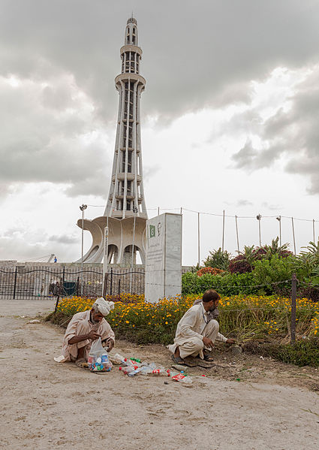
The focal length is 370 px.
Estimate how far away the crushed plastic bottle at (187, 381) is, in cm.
442.2
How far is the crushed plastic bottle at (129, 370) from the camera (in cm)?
477.3
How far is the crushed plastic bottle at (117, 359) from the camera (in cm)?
532.8
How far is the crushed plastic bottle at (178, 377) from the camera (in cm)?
451.6
